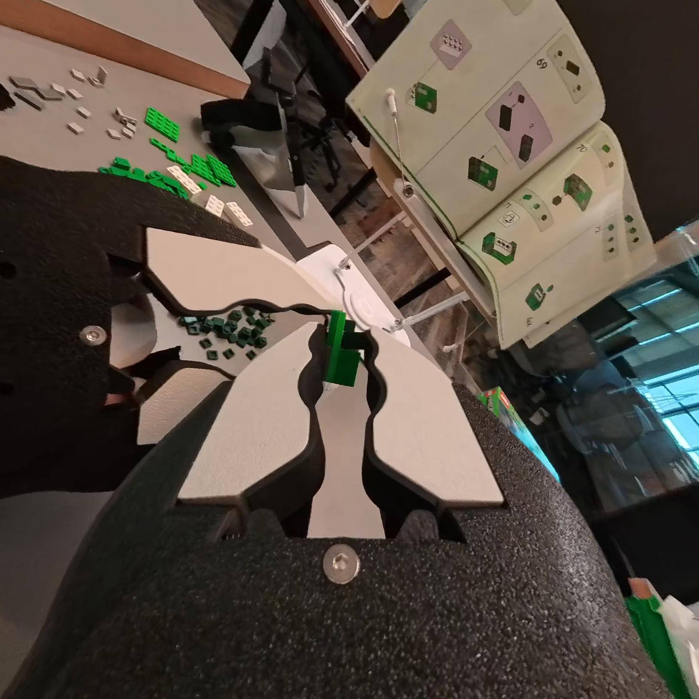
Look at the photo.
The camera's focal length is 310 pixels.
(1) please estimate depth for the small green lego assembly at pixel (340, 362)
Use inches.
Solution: The small green lego assembly at pixel (340, 362) has a depth from the camera of 5.4 inches.
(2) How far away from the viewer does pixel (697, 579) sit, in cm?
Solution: Measured from the camera, pixel (697, 579) is 105.3 centimeters away.
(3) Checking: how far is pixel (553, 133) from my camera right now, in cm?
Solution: From the lens, pixel (553, 133) is about 30.7 centimeters away.
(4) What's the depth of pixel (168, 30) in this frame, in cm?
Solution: Relative to the camera, pixel (168, 30) sits at a depth of 39.2 centimeters.
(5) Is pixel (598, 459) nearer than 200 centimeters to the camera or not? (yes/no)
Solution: No
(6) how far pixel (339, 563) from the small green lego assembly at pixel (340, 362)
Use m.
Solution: The estimated distance from the small green lego assembly at pixel (340, 362) to pixel (339, 563) is 0.090 meters.
